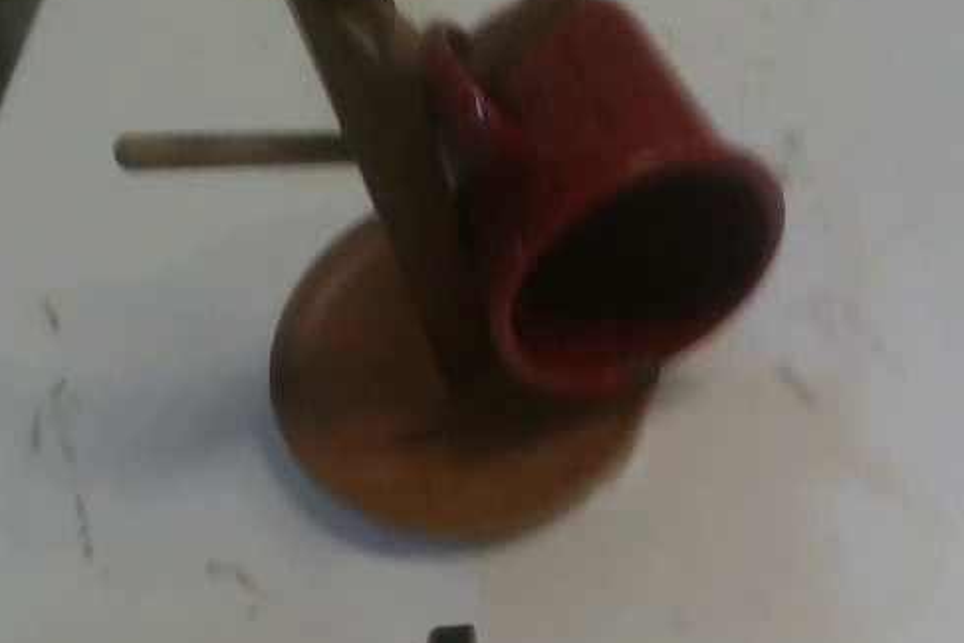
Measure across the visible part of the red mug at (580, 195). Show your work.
Physical size ~ 8.6 cm
Edges: (466, 225), (744, 153)
Apparent size = sqrt((744 - 466)**2 + (225 - 153)**2) = 287 px
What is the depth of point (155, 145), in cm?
30.9
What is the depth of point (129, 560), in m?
0.447
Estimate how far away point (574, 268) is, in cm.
43.0
